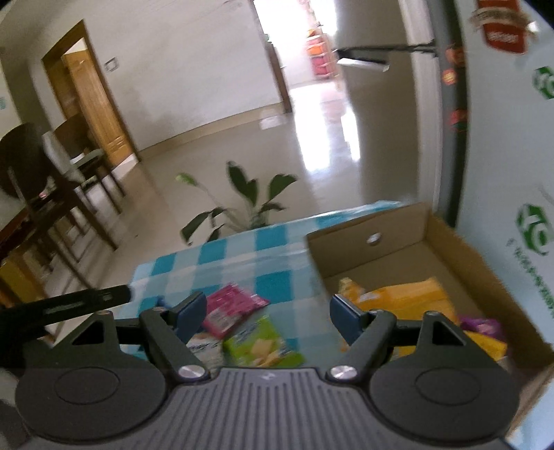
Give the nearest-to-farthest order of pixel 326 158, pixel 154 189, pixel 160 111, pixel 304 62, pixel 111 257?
pixel 111 257
pixel 326 158
pixel 154 189
pixel 160 111
pixel 304 62

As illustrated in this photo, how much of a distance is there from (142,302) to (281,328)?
270 mm

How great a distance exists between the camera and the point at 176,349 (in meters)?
0.07

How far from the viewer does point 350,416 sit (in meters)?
0.04

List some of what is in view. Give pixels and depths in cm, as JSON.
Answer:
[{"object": "green packet", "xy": [264, 344], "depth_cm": 28.3}, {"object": "cardboard box", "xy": [415, 231], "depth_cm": 33.3}]

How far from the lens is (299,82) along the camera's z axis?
3411mm

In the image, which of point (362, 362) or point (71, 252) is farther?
point (71, 252)

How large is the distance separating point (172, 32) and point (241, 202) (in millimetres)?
2026

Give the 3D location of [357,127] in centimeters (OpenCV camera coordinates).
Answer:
(29.1, -36.6, 76.6)

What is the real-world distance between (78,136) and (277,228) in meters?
1.85

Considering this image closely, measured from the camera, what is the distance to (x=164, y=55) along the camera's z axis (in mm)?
1895

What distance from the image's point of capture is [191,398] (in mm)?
46

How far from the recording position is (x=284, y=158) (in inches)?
60.14

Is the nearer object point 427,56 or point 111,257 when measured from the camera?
point 427,56

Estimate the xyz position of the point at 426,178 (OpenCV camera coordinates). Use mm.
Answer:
(277, -105, 385)

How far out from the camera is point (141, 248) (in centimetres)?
114.5

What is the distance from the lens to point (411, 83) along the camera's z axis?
0.973 ft

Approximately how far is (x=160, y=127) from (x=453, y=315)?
2881 mm
